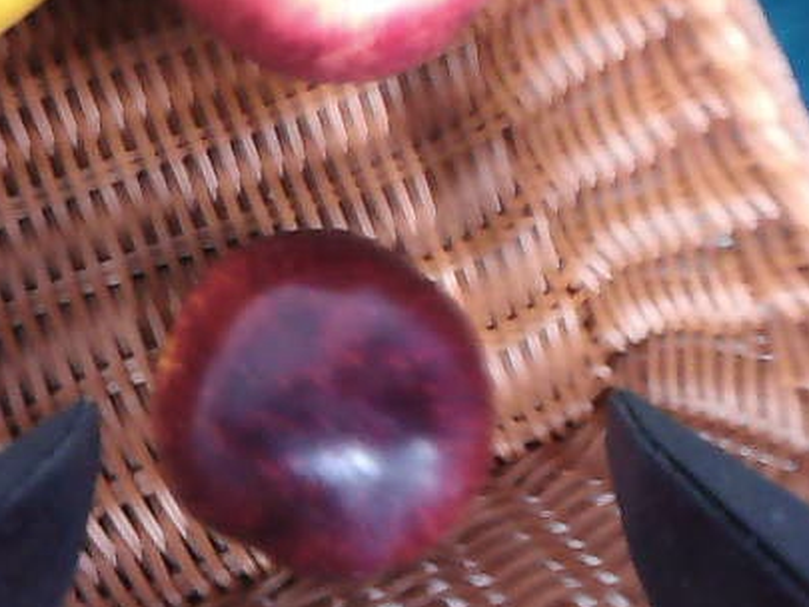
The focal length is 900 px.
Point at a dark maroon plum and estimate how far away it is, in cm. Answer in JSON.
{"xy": [326, 414], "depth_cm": 14.3}
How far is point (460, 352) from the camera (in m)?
0.154
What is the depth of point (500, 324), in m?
0.209
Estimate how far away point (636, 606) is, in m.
0.160
